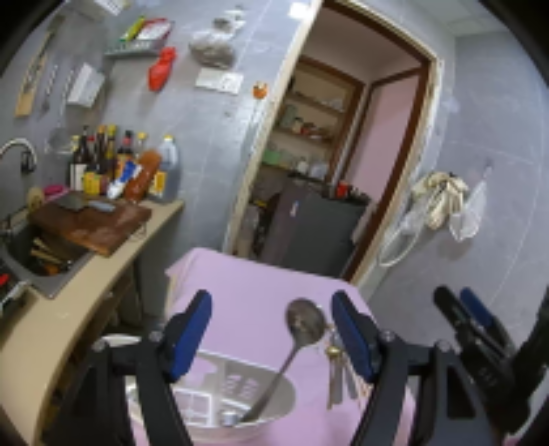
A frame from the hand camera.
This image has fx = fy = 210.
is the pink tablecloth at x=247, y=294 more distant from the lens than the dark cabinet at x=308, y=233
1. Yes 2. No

2.

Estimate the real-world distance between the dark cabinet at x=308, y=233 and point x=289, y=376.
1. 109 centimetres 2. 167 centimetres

1.

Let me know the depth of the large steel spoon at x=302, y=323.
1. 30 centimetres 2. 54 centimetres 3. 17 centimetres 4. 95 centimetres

3.

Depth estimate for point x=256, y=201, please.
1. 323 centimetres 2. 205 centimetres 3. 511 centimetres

2.

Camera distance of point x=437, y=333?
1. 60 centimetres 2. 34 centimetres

1.

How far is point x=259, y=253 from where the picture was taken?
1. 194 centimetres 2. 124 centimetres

1.

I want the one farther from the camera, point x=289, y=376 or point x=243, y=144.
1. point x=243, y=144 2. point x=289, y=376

1.

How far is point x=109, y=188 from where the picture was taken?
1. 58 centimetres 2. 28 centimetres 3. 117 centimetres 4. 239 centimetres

1.

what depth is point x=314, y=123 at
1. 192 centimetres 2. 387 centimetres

1.

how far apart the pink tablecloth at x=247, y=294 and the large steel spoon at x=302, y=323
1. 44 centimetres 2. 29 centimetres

2.

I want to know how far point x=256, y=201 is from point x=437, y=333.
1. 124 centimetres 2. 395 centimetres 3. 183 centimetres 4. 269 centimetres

3.

